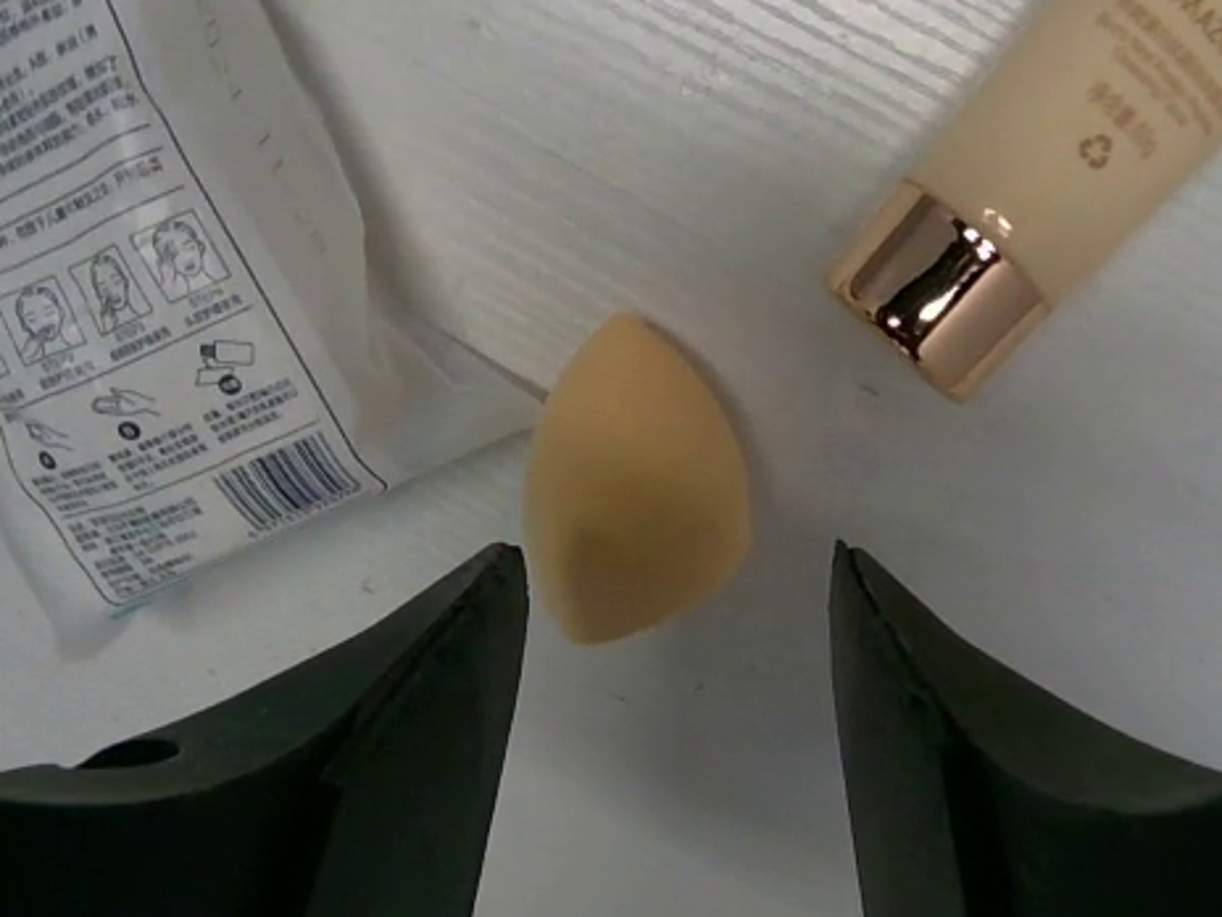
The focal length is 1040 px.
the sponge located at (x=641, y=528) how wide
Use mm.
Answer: 38
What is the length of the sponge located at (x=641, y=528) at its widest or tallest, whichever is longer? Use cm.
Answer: 5.5
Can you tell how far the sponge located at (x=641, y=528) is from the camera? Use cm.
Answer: 17.4
